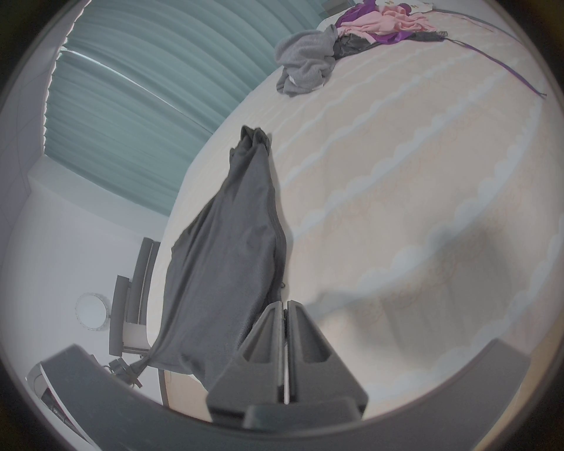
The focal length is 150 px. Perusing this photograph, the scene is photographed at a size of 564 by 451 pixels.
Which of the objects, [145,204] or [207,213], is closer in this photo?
[207,213]

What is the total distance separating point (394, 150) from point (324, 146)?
84 mm

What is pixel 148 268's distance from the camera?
1640 millimetres

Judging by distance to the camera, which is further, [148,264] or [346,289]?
[148,264]

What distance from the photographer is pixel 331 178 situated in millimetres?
149

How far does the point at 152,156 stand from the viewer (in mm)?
1359

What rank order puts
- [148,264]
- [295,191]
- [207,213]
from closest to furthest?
[295,191]
[207,213]
[148,264]

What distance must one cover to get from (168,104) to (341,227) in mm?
1833

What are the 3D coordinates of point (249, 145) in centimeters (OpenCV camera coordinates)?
(-6.4, -16.2, 28.2)

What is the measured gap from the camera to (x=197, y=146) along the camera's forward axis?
4.750 ft

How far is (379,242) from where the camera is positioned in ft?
0.329

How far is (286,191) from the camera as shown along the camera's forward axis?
0.614ft

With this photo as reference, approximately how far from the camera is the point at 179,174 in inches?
65.93

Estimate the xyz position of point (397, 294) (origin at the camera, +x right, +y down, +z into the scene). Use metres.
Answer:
(0.076, 0.045, 0.080)

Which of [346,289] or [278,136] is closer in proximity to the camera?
[346,289]

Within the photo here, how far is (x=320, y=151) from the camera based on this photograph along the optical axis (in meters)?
0.174

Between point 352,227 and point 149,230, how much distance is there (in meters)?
2.693

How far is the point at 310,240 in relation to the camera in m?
0.141

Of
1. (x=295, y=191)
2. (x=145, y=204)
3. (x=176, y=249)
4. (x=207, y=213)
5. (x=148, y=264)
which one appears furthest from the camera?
(x=145, y=204)

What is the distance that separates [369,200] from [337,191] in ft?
0.109

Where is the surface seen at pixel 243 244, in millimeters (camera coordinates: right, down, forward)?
(-46, 23, 181)

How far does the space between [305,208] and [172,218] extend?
2.916 ft

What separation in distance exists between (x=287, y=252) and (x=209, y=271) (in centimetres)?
15.5
